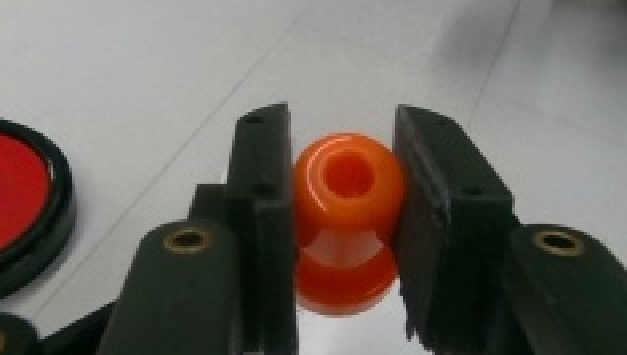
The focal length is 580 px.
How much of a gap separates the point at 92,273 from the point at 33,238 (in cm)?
2.0

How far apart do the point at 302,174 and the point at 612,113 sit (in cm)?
21.9

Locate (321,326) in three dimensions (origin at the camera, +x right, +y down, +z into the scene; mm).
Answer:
(2, 45, 172)

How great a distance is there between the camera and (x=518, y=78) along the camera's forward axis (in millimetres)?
272

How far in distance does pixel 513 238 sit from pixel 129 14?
234 mm

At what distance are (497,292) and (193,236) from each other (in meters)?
0.041

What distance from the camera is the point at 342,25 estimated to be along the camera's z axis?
0.282 m

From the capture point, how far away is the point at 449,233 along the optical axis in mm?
78

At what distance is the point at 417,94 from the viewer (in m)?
0.254

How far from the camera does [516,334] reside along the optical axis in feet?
0.242

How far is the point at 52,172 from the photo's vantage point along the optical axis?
0.595 ft

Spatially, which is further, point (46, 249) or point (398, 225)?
point (46, 249)

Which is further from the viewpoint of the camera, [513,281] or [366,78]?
[366,78]

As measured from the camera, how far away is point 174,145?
0.214 meters

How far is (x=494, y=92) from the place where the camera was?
26.3 cm

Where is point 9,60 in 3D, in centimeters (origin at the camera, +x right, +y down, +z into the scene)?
(-12.2, -4.7, 23.3)

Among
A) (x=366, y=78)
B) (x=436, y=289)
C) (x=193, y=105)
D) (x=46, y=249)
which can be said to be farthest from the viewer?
(x=366, y=78)

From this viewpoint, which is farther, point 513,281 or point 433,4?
point 433,4

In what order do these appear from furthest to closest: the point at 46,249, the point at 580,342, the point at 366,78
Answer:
the point at 366,78
the point at 46,249
the point at 580,342

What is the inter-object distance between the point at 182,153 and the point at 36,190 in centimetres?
5.3

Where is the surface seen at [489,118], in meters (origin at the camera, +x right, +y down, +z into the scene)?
(0.075, -0.025, 0.249)

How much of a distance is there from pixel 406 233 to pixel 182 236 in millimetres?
38

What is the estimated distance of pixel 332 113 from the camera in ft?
0.782
